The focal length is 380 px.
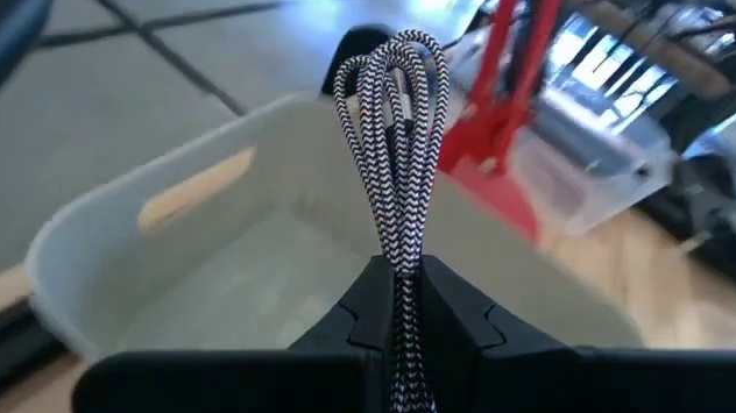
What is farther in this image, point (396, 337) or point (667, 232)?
point (667, 232)

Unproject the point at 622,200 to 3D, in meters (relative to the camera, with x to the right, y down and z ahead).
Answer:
(0.209, -0.005, 0.305)

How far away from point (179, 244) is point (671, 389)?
0.167m

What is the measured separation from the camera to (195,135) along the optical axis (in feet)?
4.474

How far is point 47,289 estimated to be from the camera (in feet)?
0.307

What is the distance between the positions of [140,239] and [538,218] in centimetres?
30.6

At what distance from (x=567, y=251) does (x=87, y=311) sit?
1.071 ft

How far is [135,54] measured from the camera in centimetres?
152.2

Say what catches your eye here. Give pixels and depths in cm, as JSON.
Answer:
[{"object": "stretch", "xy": [402, 249], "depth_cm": 10.4}]

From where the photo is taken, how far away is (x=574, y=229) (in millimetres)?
336

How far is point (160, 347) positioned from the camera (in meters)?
0.159

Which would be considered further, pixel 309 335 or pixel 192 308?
pixel 192 308

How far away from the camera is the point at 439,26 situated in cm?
295.3

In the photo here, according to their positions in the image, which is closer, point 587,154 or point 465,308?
point 465,308

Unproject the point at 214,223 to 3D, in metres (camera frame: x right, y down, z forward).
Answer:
(-0.072, 0.008, 0.177)

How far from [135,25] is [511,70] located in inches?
75.66

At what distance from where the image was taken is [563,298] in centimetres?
17.4

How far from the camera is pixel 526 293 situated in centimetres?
18.2
